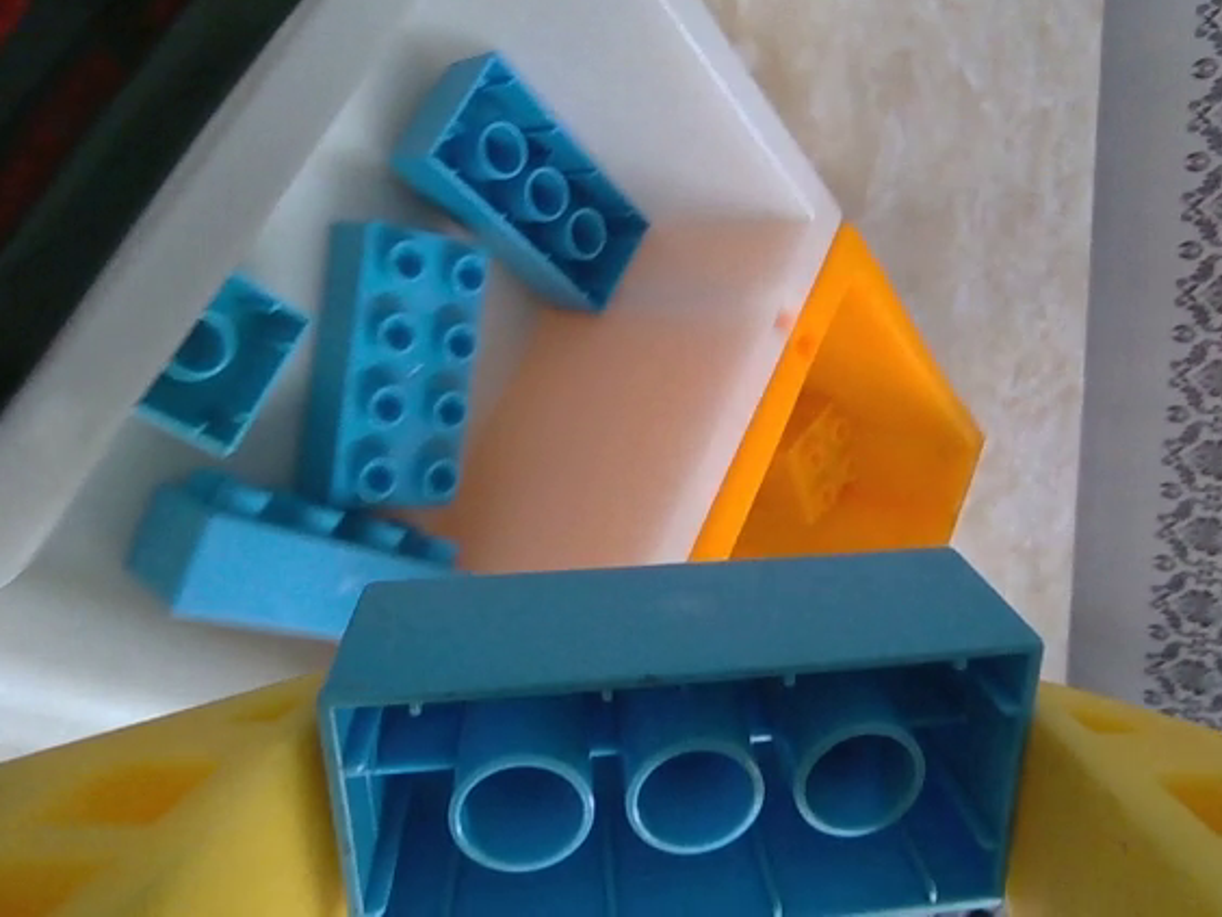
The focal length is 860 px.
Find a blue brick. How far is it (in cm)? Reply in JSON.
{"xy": [763, 738], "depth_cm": 8.3}
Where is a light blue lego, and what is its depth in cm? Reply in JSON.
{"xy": [209, 395], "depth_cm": 16.4}
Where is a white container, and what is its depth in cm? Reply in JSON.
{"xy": [599, 460], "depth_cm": 20.2}
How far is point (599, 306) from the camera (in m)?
0.227
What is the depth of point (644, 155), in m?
0.208
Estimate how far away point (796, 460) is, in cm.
27.9
